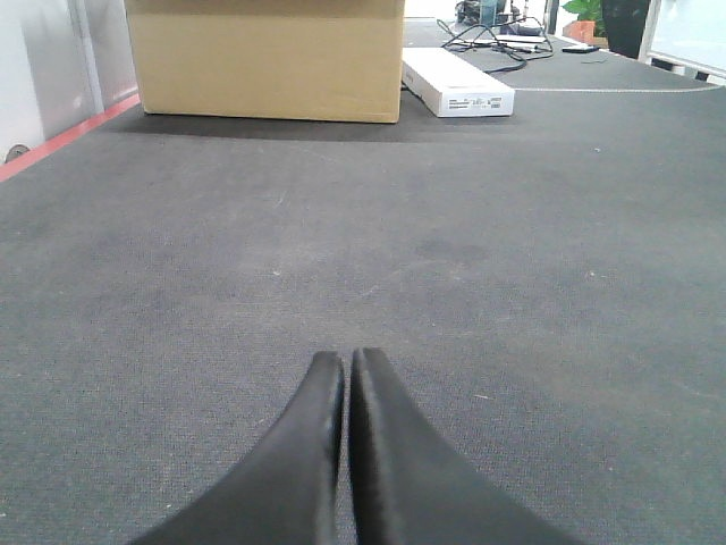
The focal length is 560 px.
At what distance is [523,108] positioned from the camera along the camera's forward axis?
3.635 ft

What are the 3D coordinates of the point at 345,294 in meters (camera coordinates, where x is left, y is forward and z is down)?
(0.004, 0.468, 0.039)

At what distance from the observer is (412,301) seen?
45.9 cm

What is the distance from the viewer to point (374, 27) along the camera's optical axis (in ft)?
3.009

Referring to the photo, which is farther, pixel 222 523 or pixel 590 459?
pixel 590 459

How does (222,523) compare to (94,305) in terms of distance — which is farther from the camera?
(94,305)

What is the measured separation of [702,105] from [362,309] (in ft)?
3.465

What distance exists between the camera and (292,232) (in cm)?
58.0

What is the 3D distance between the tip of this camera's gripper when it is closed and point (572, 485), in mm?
233

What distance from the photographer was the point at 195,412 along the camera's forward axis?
0.344m

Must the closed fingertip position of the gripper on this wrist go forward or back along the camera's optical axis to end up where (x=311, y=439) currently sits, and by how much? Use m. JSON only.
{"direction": "back", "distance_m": 0.039}

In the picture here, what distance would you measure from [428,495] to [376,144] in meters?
0.829

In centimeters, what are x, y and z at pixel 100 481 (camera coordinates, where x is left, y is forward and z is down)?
(13.1, 29.8, 12.3)

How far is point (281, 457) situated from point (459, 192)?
0.636 metres

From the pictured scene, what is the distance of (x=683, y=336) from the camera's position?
41.9 cm

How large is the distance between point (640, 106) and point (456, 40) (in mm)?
1134

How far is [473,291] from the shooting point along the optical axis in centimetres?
47.5

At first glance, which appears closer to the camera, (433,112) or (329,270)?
(329,270)

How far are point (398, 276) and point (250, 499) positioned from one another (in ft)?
1.425

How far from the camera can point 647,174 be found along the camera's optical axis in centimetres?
75.6

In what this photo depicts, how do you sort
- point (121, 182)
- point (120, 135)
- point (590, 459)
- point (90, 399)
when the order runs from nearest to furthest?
point (590, 459) → point (90, 399) → point (121, 182) → point (120, 135)

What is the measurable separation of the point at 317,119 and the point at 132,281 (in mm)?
585

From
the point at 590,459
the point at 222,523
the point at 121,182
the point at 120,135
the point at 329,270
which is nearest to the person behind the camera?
the point at 222,523

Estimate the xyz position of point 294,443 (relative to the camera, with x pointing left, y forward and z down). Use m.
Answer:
(0.008, 0.081, 0.028)

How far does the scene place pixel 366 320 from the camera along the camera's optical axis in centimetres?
43.4

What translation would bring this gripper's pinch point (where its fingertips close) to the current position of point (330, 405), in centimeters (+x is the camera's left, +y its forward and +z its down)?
(0.3, -2.8, -0.4)

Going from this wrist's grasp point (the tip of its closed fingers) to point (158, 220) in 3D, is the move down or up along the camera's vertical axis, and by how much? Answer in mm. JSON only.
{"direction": "up", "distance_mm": 59}
